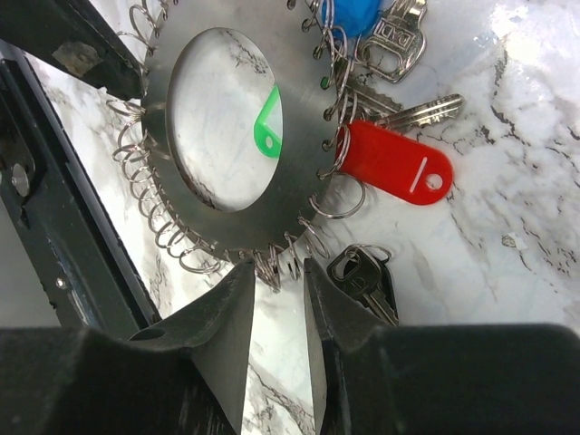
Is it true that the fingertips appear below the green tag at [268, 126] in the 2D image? yes
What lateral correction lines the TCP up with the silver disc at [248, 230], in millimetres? left: 15 mm
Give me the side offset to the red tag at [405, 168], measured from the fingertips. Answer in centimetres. right: 4.9 cm
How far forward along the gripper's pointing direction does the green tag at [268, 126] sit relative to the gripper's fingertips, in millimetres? 59 mm
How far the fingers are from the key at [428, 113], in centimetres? 8.3 cm
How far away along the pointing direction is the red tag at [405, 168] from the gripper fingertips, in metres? 0.019 m
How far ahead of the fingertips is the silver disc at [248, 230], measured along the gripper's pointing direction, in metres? 0.030 m
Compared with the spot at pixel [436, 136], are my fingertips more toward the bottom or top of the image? bottom
